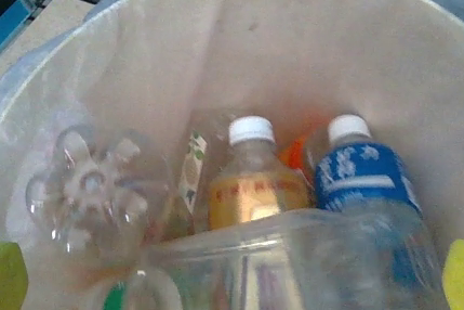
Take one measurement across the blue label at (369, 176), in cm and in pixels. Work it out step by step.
Actual size ≈ 5.8 cm
Opposite edges: (315, 175), (407, 178)
Size in pixels = √((407 − 315)² + (178 − 175)²) = 92 px
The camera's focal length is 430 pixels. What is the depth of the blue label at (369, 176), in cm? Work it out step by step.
Distance from the camera = focal length × actual size ÷ size in pixels = 430 × 5.8 ÷ 92 = 27.1 cm
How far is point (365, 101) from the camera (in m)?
0.308
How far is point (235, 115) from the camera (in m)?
0.348
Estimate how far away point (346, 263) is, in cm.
22.9
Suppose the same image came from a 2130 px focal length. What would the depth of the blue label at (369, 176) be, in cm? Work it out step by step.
Distance from the camera = focal length × actual size ÷ size in pixels = 2130 × 5.8 ÷ 92 = 134.3 cm
